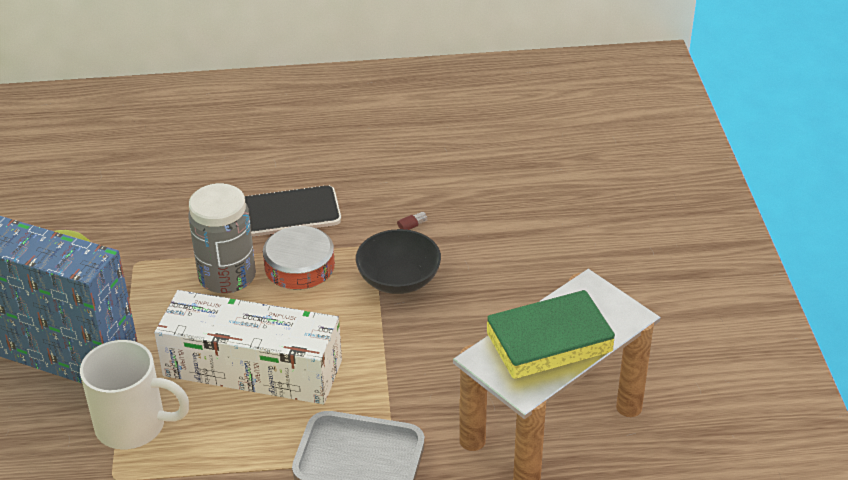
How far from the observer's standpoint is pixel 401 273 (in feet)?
5.477

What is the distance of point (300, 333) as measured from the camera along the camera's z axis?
1.500m

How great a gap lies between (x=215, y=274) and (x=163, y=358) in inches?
5.42

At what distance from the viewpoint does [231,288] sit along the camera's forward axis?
1.640 metres

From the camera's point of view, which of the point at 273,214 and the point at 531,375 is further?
the point at 273,214

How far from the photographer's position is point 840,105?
3.068 m

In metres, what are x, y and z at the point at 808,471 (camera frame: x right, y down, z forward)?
(0.400, 0.241, 1.442)

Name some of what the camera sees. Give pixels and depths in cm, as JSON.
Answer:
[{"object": "mug", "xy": [131, 405], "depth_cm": 143.2}, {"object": "sponge", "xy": [550, 333], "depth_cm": 137.6}]

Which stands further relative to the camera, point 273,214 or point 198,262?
point 273,214

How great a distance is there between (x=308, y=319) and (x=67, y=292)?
257 mm

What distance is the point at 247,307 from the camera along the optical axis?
1532 mm

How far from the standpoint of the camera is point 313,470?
1.444 m

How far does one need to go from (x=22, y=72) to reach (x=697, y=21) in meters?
1.850

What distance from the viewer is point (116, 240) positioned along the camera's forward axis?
1728 millimetres

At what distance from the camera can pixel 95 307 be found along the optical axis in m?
1.447

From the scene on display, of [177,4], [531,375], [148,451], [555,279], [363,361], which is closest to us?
[531,375]

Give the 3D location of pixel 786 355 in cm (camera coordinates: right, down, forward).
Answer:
(41.0, 13.1, 156.8)

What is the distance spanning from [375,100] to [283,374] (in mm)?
570
